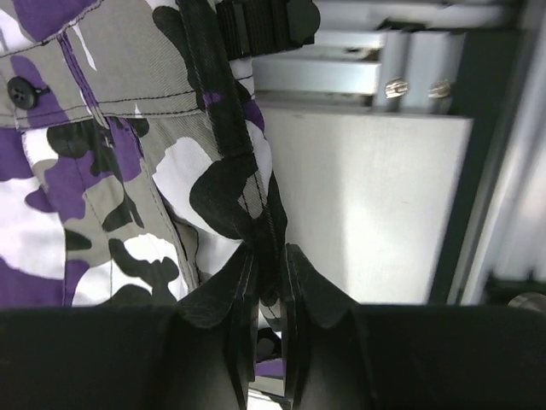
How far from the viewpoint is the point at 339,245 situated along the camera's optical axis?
260 millimetres

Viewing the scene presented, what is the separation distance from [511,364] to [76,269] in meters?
0.311

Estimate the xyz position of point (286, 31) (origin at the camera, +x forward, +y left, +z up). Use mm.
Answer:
(141, -6, 73)

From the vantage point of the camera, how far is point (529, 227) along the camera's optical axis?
24.3cm

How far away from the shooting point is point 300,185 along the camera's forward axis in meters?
0.244

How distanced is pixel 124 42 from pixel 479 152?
0.230 m

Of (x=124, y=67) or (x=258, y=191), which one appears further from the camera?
(x=124, y=67)

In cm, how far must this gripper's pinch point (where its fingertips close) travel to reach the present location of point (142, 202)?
10.5

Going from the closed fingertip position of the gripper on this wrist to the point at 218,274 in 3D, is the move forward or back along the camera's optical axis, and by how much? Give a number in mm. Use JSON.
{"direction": "back", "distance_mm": 48}

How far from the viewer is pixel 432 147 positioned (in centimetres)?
22.5

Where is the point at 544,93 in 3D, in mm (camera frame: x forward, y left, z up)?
(208, -171, 69)

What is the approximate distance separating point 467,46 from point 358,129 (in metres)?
0.085

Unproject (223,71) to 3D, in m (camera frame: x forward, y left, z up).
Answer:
(0.128, 0.018, 0.051)

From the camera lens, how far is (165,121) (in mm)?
174

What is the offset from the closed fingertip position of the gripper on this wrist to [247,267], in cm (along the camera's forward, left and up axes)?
(-4.1, 0.5, -0.2)

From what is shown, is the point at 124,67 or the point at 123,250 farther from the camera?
the point at 123,250

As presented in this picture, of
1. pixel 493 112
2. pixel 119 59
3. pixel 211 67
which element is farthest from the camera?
pixel 493 112

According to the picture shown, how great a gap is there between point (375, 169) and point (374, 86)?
0.056 m

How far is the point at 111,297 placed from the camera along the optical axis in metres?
0.286

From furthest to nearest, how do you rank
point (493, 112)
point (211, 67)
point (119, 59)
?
point (493, 112) > point (119, 59) > point (211, 67)

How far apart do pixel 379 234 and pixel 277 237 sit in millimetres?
146

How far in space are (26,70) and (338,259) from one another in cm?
24.2

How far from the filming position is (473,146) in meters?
0.230

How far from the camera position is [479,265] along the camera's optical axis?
0.854 ft

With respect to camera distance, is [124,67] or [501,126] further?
[501,126]

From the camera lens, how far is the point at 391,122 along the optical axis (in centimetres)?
22.2

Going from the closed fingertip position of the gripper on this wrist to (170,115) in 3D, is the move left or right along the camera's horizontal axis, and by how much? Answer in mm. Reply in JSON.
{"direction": "left", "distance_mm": 48}
